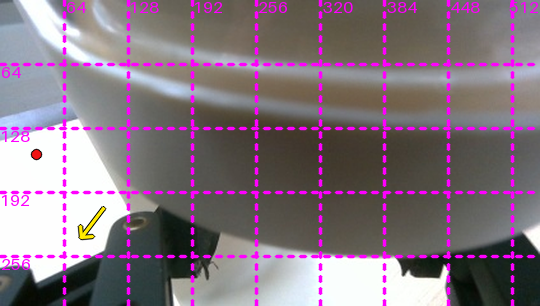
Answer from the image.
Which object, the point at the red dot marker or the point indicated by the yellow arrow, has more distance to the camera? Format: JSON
{"result": "point at the red dot marker"}
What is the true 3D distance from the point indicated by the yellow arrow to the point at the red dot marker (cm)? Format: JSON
{"result_cm": 17.6}
